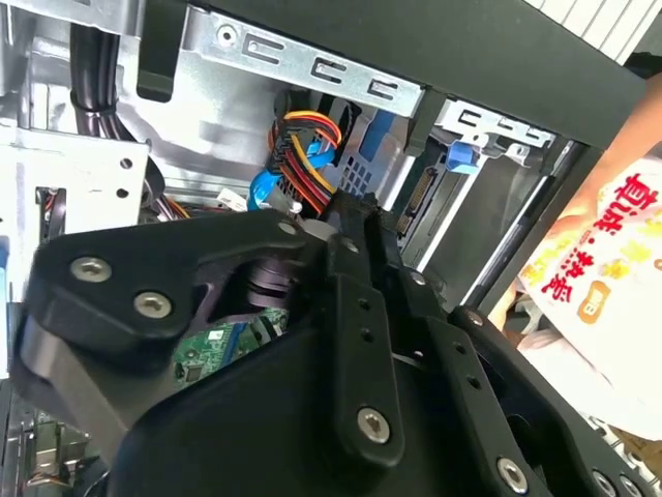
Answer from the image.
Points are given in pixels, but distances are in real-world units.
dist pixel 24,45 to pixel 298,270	10 cm
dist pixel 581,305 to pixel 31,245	77 cm
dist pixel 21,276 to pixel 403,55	14 cm
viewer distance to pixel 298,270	11 cm
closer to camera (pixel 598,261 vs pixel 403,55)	pixel 403,55
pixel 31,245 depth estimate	12 cm
